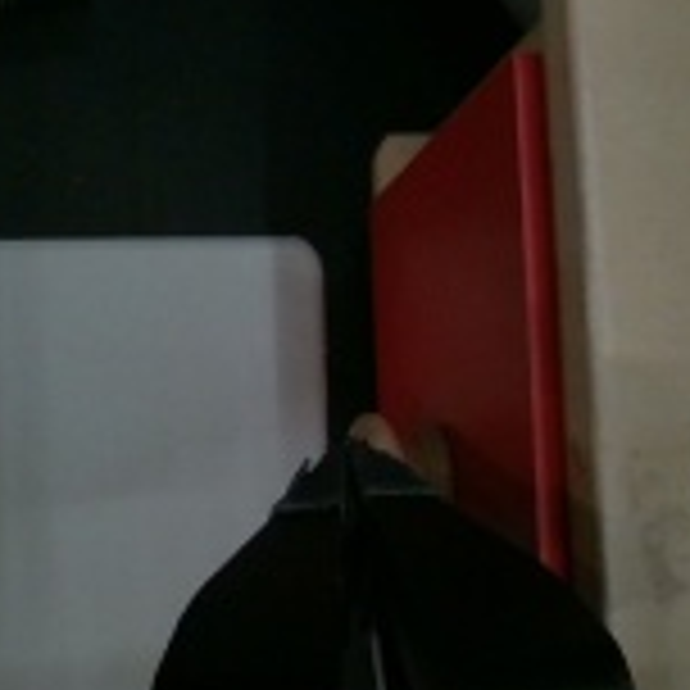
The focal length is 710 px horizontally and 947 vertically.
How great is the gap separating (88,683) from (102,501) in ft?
0.129

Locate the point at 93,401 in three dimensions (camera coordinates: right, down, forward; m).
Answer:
(-0.074, 0.013, 0.205)

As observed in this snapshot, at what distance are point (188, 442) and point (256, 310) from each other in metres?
0.036

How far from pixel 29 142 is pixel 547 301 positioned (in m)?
0.155

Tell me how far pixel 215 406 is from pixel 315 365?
0.032 m

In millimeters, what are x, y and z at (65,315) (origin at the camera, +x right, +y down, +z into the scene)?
(-82, -6, 205)

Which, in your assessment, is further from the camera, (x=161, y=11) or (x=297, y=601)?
(x=161, y=11)

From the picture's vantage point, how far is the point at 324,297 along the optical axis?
0.224 metres

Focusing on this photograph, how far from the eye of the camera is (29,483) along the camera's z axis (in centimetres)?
19.9

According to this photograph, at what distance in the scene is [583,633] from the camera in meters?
0.076

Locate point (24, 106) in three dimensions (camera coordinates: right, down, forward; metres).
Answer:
(-0.094, -0.052, 0.207)

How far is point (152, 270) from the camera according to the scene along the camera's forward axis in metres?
0.212

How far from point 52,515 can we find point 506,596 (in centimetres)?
15.6

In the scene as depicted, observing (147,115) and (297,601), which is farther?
(147,115)

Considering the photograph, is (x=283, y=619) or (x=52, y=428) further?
(x=52, y=428)

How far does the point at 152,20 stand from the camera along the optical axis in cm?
21.8

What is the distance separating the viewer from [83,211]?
20.8cm

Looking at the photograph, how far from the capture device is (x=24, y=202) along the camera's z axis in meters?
0.205

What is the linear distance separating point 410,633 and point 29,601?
0.489 ft

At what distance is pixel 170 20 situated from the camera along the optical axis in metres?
0.219

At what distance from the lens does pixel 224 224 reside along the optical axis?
0.715ft
